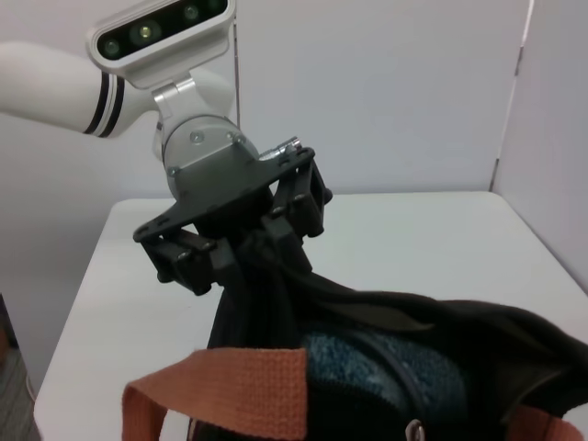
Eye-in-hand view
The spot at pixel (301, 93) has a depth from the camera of 31.0 inches.
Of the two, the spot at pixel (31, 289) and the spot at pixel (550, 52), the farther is the spot at pixel (31, 289).
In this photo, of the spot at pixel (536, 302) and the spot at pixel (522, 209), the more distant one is the spot at pixel (522, 209).
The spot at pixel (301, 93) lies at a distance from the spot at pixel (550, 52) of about 13.0 inches.
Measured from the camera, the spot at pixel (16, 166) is 31.3 inches away.
